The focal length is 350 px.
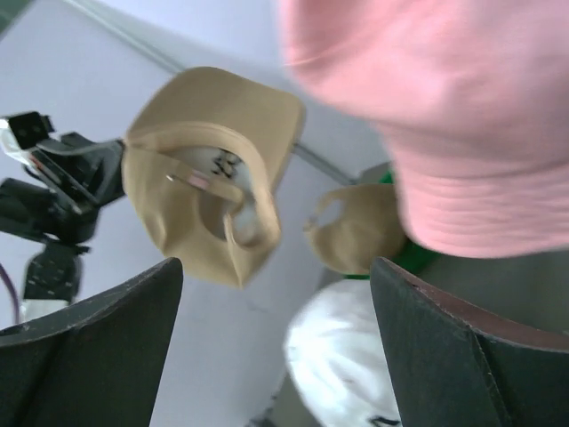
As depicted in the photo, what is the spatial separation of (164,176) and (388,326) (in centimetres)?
29.3

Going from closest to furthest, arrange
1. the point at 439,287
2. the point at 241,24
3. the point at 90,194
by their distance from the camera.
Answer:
the point at 90,194 < the point at 439,287 < the point at 241,24

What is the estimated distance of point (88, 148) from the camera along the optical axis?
1.282 feet

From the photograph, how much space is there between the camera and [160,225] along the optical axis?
352 mm

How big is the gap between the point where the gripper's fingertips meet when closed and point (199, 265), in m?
0.227

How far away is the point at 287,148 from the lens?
0.354 m

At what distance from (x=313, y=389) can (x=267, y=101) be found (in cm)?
31.5

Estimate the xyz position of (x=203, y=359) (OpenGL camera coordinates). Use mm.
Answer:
(-202, -356, -862)

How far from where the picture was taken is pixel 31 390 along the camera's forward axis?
59 mm

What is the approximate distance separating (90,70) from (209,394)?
833 millimetres

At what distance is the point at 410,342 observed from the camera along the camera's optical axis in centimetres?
10.4

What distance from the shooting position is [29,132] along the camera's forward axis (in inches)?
16.56

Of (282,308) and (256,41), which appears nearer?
(256,41)

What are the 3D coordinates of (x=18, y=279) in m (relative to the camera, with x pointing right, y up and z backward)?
(-0.552, -0.131, -0.714)

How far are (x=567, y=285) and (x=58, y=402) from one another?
1.727ft

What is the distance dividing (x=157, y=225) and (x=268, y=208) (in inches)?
4.53

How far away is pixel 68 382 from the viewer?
69 millimetres

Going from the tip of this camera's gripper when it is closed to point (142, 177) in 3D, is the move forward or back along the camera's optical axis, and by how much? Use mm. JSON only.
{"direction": "forward", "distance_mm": 203}

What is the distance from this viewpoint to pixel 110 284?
2.589 ft

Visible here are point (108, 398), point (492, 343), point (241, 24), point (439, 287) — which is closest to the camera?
point (492, 343)

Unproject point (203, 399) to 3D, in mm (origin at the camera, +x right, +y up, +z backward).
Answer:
(-200, -451, -850)

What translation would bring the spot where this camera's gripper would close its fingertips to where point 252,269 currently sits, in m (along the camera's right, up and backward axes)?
(-0.027, -0.032, -0.192)

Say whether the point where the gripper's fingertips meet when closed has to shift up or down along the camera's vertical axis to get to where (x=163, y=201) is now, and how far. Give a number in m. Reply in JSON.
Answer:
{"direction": "up", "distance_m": 0.035}

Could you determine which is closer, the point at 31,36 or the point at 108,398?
the point at 108,398

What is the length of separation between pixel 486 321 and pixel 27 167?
1.651ft

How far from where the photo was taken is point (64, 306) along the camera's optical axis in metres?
0.454

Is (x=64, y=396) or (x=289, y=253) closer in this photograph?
(x=64, y=396)
